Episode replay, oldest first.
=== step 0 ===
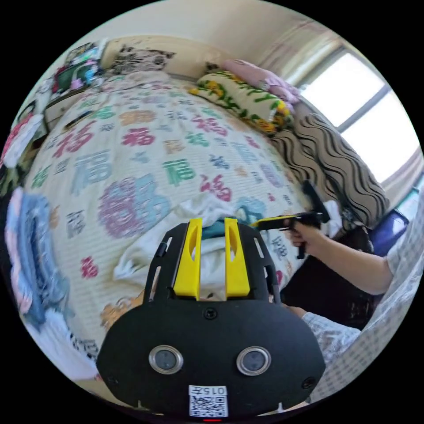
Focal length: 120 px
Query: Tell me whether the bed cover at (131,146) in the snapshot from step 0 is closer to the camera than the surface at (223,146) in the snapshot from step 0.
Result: yes
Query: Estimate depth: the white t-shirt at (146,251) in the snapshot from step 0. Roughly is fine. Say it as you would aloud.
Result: twenty-three centimetres
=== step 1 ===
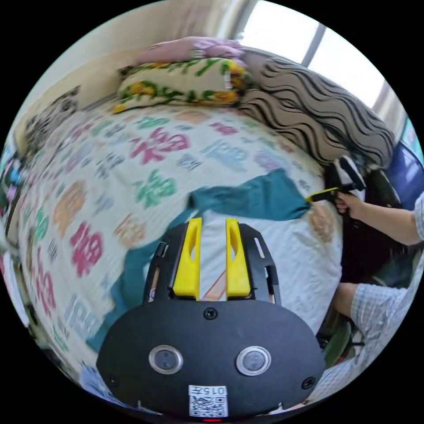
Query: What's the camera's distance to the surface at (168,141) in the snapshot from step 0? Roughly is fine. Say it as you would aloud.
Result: thirty-seven centimetres
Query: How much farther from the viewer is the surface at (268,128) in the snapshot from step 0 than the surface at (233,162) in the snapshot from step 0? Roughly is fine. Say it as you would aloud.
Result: thirty-two centimetres
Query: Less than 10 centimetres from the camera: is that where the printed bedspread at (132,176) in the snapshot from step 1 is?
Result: no
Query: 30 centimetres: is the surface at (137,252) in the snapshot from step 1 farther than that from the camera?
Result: no
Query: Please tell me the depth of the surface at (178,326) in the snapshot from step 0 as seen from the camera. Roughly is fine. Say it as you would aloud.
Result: four centimetres
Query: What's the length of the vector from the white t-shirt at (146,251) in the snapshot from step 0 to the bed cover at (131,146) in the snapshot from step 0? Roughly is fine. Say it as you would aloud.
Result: thirty-three centimetres
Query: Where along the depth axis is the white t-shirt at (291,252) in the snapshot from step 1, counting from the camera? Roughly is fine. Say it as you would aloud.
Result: twenty-seven centimetres
